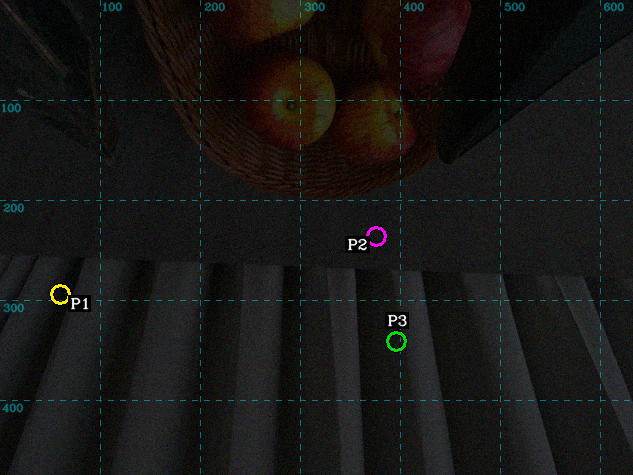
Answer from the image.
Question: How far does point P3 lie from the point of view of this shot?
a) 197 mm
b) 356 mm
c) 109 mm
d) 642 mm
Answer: d

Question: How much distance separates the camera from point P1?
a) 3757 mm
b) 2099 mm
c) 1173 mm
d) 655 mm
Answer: d

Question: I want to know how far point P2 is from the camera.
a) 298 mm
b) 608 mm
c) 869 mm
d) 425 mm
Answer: b

